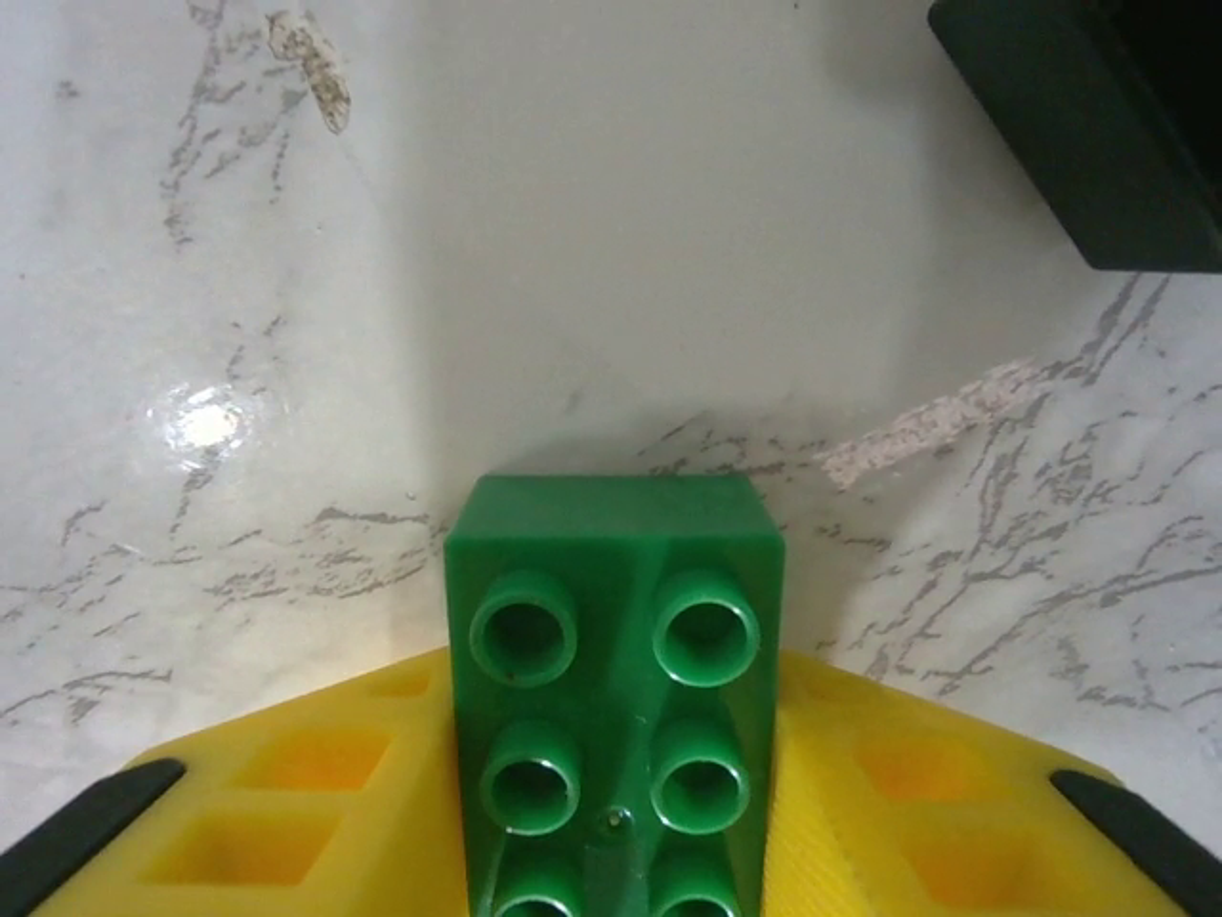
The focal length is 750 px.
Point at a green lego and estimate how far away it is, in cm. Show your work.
Position in the image: (617, 600)
Edge pixels: (455, 696), (776, 696)
Size in pixels = 776 - 455 = 321 px
True size ≈ 3.1 cm
Depth = focal length * true size / size in pixels = 750 * 3.1 / 321 = 7.2 cm
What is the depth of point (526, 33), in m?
0.074
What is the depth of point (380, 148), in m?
0.077
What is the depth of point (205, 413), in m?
0.084
